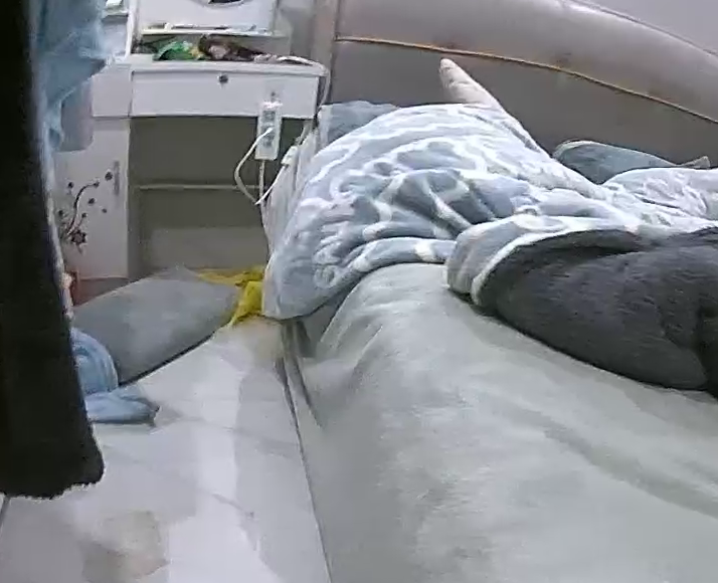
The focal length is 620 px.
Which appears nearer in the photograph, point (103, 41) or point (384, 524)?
point (384, 524)

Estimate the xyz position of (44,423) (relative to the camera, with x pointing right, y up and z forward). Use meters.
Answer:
(-0.289, -0.107, 0.505)

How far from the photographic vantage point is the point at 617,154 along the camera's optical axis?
5.878ft

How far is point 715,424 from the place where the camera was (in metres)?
0.471

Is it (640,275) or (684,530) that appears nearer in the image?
(684,530)

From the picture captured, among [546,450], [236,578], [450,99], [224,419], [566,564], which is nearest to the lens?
[566,564]

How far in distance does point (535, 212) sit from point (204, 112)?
104.9 centimetres

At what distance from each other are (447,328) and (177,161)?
1384 millimetres

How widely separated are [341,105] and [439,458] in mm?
1292

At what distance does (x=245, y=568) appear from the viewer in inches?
32.53

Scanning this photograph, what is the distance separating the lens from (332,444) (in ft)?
2.574

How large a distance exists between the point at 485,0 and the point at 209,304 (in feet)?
4.008

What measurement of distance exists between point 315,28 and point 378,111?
15.63 inches

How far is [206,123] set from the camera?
68.49 inches

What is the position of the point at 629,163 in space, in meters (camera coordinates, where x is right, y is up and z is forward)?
(0.818, 0.429, 1.767)

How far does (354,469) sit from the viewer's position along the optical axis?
0.662m

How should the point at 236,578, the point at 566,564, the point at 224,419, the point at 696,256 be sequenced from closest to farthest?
1. the point at 566,564
2. the point at 696,256
3. the point at 236,578
4. the point at 224,419

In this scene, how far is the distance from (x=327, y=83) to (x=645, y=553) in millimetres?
1567

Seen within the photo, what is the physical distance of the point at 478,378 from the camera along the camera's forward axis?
523 mm

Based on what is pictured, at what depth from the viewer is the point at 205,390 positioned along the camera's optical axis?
1291mm

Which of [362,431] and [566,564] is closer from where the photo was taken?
[566,564]

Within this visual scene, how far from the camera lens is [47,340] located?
0.494m

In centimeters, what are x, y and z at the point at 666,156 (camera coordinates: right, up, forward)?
(105.4, 52.2, 195.6)
